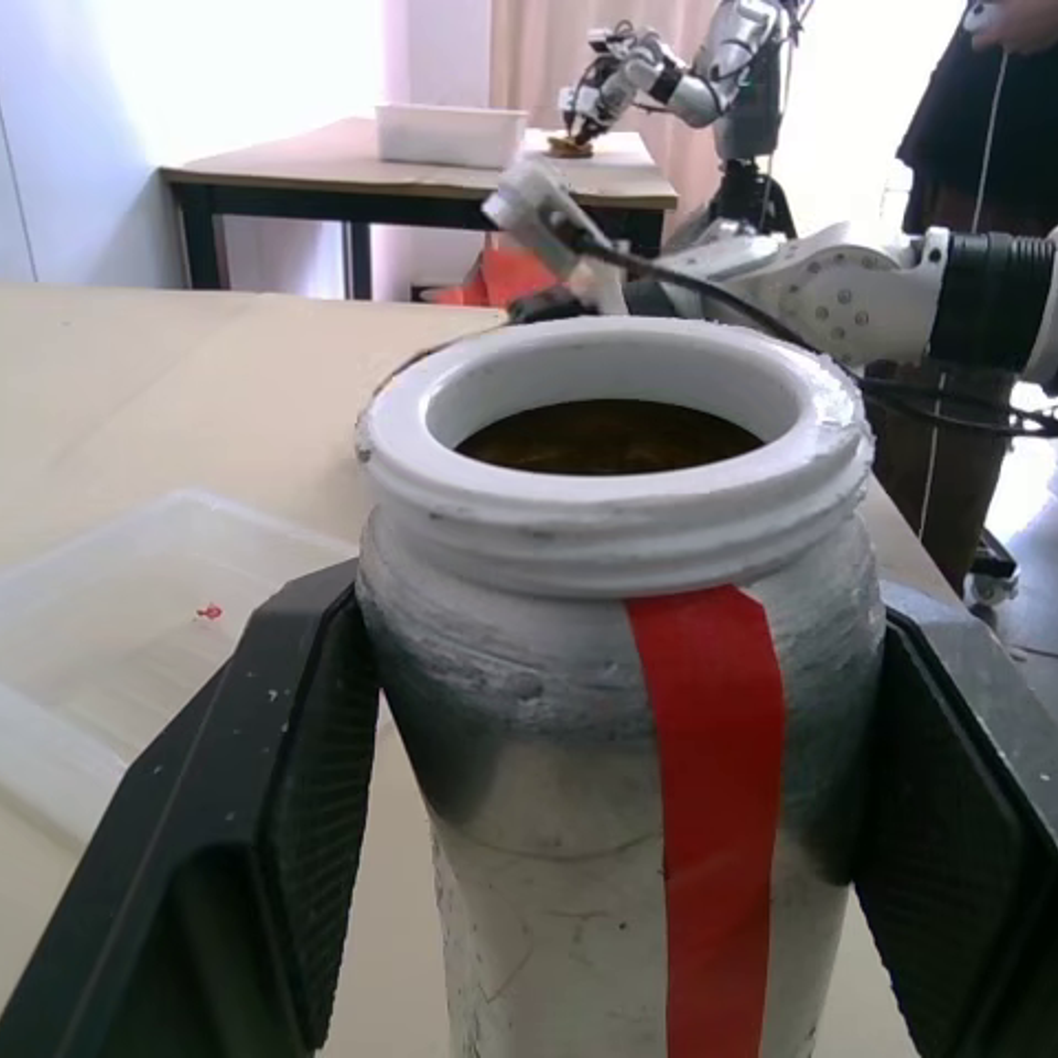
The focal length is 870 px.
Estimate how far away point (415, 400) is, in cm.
7.9
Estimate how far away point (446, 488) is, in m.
0.065
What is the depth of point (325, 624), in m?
0.079
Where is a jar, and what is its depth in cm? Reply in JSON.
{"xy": [618, 549], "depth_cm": 6.2}
